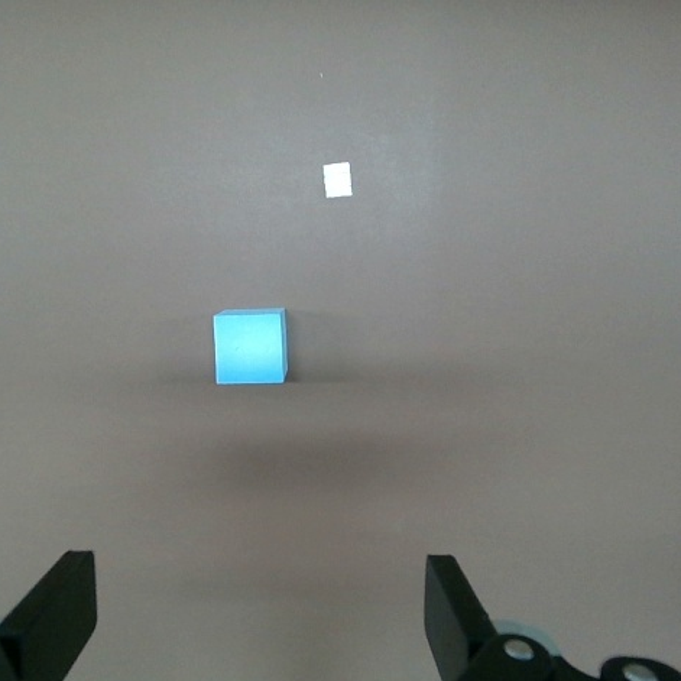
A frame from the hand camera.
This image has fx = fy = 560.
breadth of the blue block = 2.4 inches
the blue block camera depth = 18.9 inches
